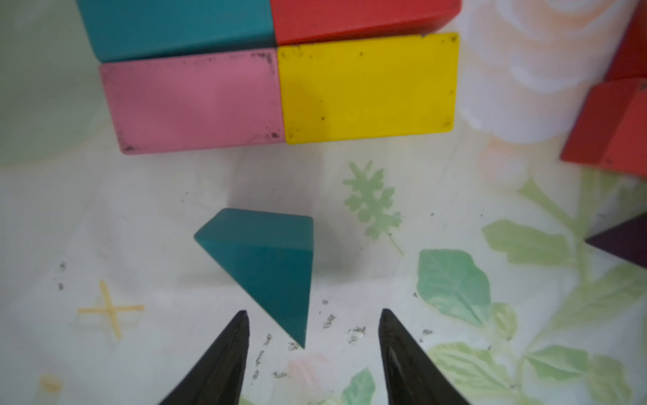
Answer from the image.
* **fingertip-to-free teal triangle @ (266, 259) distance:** 37 mm
